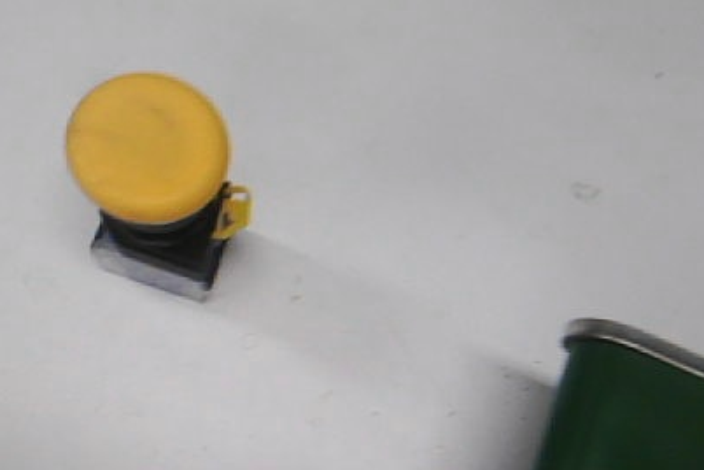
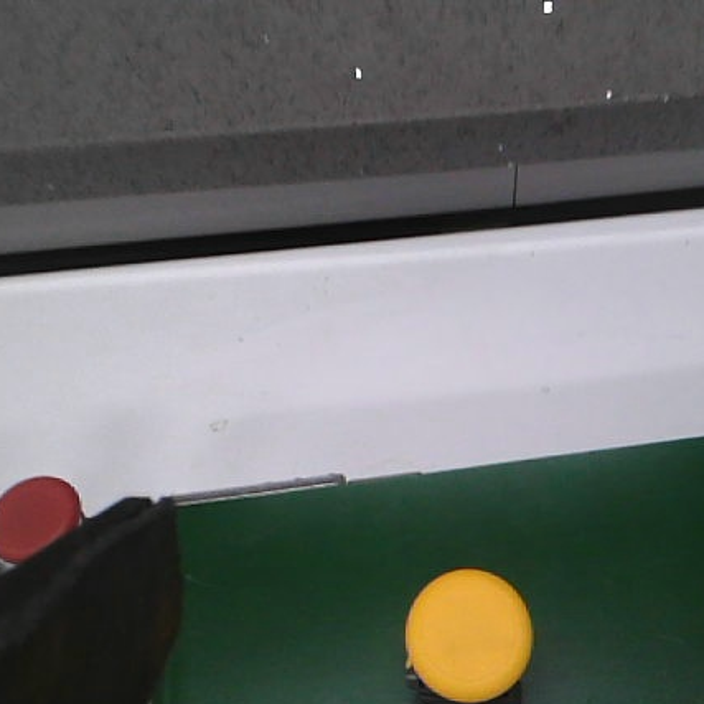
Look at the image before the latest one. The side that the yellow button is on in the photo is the left.
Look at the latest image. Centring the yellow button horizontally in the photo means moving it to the left.
